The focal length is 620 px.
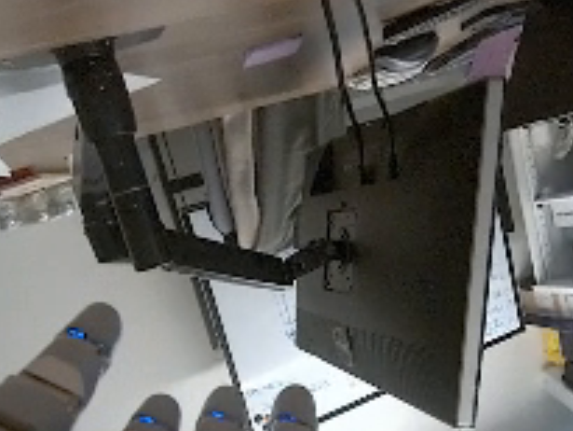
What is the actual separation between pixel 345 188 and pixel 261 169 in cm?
59.7

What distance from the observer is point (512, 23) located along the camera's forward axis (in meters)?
1.11

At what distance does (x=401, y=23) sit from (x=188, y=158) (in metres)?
1.01

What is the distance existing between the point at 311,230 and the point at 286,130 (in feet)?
1.55

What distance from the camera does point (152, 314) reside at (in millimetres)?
2135

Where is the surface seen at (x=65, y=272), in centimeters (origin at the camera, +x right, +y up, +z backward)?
(-70.8, -18.5, -206.7)

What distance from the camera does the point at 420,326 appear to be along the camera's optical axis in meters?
0.76

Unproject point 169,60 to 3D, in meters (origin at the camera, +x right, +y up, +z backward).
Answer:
(-0.130, 0.155, -0.761)

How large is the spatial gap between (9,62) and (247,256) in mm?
384

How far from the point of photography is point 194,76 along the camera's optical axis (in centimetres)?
88.3

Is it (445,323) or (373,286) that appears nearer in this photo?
(445,323)

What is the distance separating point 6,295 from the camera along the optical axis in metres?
2.02

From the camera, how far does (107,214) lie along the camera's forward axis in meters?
0.75

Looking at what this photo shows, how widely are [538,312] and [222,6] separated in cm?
236.8

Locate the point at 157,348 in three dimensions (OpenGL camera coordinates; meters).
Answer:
(-0.441, -0.432, -2.136)

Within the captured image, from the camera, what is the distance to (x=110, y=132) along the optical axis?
547mm

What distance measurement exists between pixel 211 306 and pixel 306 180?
91.0 centimetres

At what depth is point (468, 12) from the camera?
977 millimetres

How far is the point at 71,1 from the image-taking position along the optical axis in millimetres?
421
